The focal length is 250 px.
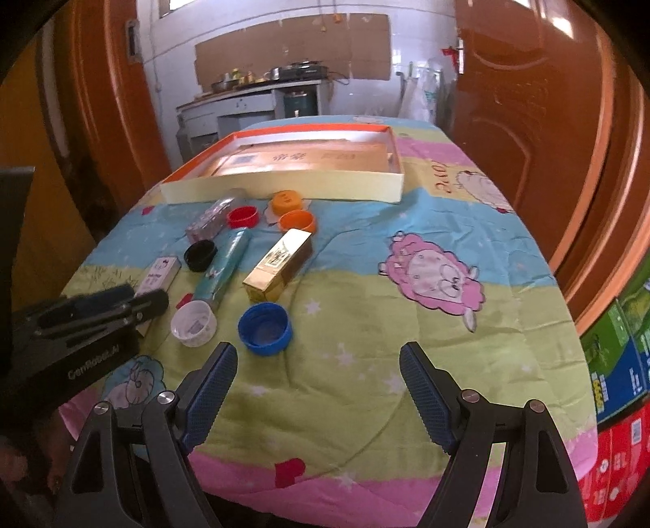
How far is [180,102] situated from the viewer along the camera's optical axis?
182.5 centimetres

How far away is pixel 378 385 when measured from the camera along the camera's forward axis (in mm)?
118

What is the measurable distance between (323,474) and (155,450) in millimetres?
77

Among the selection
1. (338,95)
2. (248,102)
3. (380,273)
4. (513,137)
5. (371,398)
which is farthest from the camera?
(338,95)

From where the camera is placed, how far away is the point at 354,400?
0.373 feet

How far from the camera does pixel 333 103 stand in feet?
5.64

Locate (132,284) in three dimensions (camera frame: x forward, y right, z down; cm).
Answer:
(18.4, -17.4, 0.6)

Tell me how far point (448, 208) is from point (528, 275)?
0.11 m

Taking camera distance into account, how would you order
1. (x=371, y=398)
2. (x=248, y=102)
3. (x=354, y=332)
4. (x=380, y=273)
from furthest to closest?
(x=248, y=102) → (x=380, y=273) → (x=354, y=332) → (x=371, y=398)

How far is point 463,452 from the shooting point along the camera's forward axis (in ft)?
0.15

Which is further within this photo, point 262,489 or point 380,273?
point 380,273

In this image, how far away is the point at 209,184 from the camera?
0.26m

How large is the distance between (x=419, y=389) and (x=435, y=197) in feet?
0.74

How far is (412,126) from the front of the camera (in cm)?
51.7

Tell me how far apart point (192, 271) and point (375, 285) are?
147 mm

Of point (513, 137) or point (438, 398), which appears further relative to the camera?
point (513, 137)

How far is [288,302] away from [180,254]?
0.13 m

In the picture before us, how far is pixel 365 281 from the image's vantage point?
0.550 ft

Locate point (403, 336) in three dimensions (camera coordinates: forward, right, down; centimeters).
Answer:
(13.6, 4.8, 3.4)

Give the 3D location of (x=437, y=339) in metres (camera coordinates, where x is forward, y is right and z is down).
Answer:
(0.133, 0.068, 0.036)

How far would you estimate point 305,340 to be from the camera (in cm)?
14.0

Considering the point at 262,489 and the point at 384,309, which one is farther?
the point at 384,309

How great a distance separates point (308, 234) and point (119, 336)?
14.0 cm
